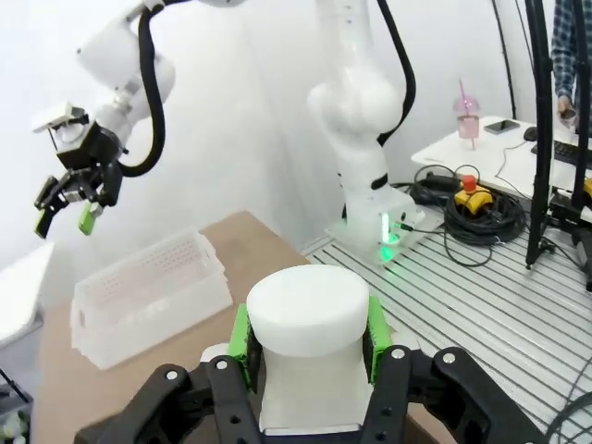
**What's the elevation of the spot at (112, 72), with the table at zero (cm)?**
40.9 centimetres

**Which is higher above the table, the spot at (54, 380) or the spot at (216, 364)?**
the spot at (216, 364)

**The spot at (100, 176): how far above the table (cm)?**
27.6 centimetres

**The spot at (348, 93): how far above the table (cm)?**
24.7 centimetres

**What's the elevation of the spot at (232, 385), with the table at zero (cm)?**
27.1 centimetres

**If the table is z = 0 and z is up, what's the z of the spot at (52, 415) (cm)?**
0.0 centimetres

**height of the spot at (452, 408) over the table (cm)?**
25.0 centimetres

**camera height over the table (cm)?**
35.6 centimetres

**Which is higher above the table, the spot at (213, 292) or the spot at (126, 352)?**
the spot at (213, 292)

